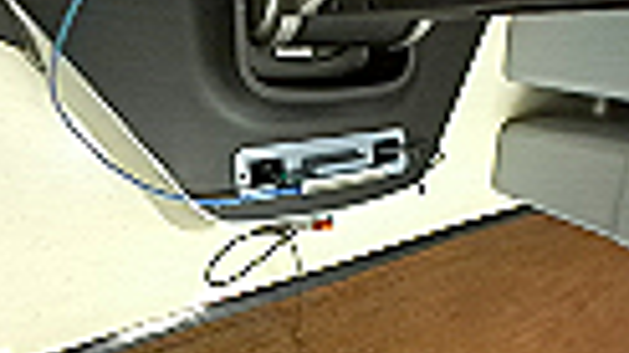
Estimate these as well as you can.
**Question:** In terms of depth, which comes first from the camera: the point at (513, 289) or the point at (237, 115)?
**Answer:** The point at (237, 115).

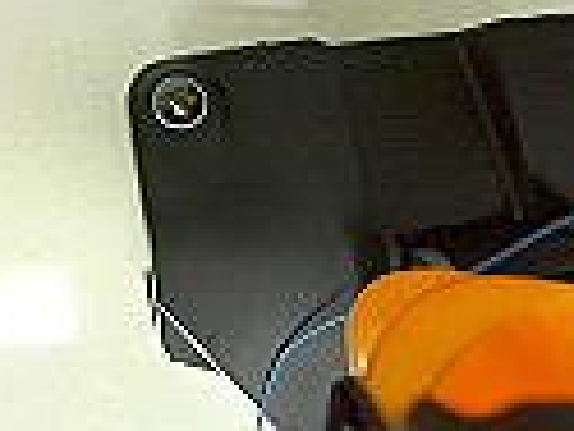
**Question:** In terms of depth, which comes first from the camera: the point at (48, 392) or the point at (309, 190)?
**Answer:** The point at (309, 190).

